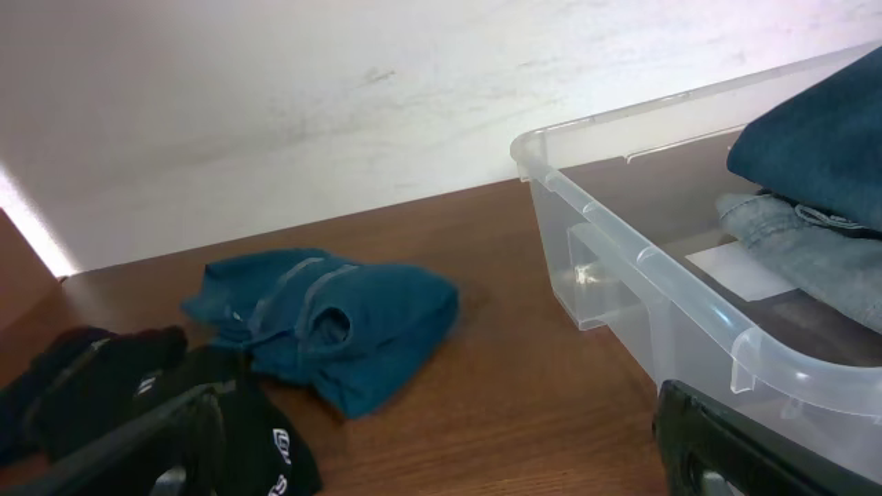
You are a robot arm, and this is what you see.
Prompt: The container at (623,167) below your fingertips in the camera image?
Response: No.

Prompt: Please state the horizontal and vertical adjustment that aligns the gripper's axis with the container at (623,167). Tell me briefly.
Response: Shift 14.8 cm to the right and 2.9 cm down.

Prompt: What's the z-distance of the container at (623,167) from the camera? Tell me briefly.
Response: The depth is 36.6 cm.

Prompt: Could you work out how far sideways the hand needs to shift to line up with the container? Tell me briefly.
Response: For the container: 14.8 cm to the right.

